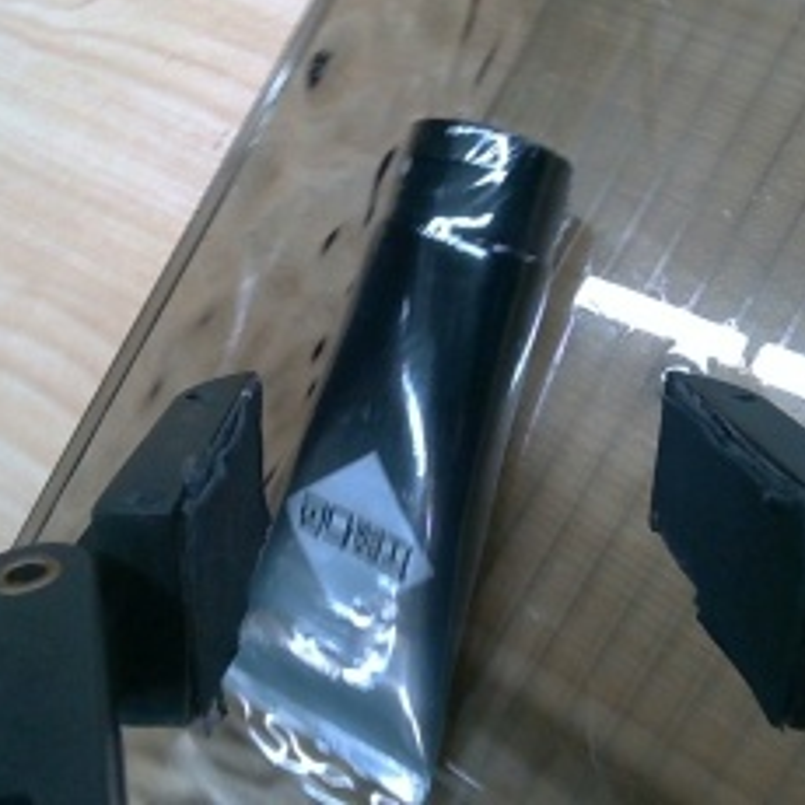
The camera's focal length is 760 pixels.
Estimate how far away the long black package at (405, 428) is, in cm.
16.5
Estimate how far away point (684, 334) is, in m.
0.172
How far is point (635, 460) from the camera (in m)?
0.172
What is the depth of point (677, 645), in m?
0.164
